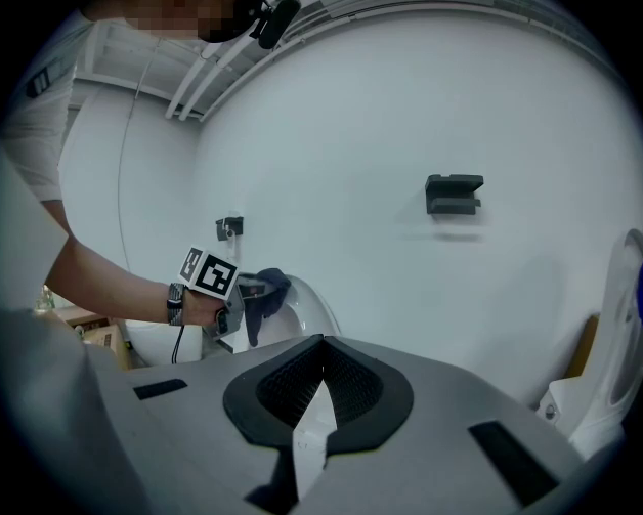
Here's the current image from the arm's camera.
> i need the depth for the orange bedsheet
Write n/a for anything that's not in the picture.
n/a
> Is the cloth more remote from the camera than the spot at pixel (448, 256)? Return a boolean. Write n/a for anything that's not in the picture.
false
